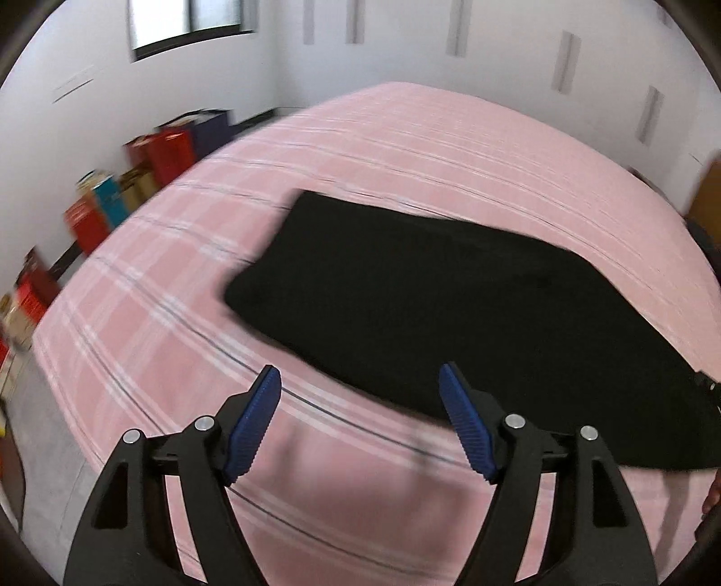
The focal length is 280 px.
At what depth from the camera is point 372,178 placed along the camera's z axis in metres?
0.40

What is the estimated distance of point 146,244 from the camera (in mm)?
295

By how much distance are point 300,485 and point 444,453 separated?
0.11 metres

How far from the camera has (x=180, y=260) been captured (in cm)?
27.8

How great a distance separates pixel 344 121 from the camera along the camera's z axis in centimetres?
58.2

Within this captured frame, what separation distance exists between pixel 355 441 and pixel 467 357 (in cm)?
11.3

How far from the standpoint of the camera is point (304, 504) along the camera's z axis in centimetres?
15.0

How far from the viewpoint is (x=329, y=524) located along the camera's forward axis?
14.1 centimetres

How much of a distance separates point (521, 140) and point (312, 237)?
761 millimetres

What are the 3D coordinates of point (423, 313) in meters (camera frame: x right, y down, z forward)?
(0.055, 0.018, 0.237)

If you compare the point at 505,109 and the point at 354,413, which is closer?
the point at 354,413

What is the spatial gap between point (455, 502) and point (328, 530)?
94 mm

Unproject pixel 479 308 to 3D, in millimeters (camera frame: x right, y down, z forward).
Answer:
(111, 15, 242)

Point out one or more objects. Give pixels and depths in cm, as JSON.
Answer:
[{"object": "bed", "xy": [189, 280], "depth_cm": 26.1}, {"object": "pink plaid bedspread", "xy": [180, 253], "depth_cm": 28.6}, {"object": "black pants", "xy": [428, 307], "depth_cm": 24.1}]

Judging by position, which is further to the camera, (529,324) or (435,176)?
(435,176)

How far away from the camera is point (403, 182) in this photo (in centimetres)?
40.3

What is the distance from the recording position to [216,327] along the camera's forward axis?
230 mm

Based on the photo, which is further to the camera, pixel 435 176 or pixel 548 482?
pixel 435 176
